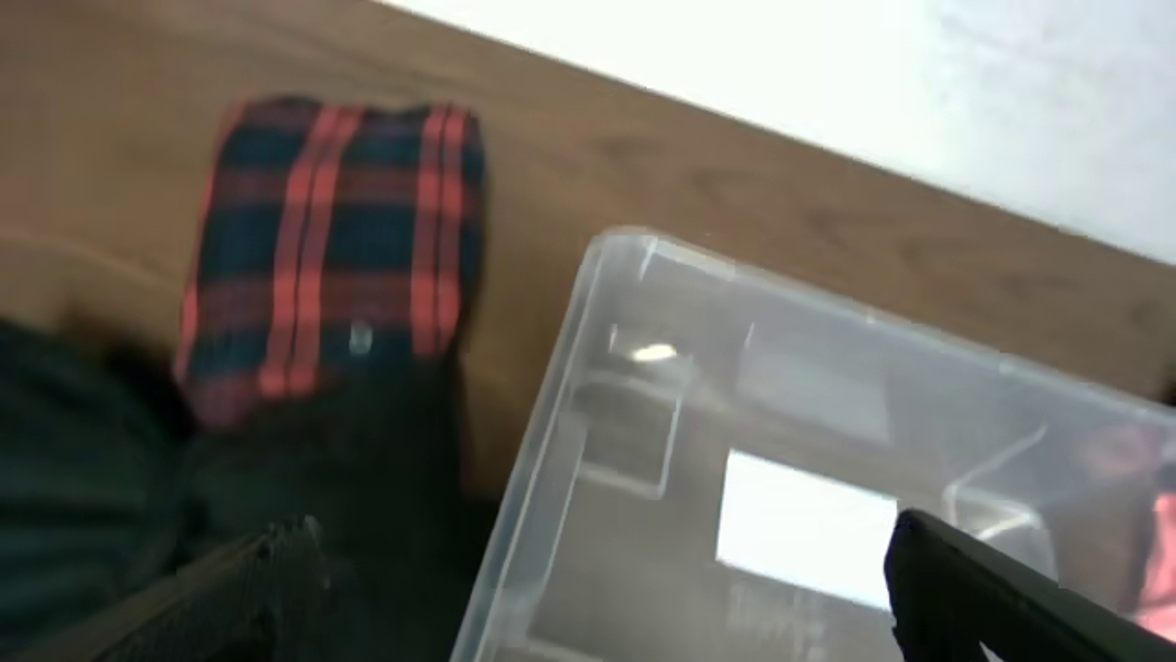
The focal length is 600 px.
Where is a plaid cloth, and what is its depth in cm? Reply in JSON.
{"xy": [337, 260], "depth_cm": 33.8}
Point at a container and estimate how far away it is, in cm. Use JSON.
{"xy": [761, 414], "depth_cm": 40.2}
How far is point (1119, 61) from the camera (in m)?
0.473
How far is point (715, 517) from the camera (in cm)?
38.0
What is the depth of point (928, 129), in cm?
55.1
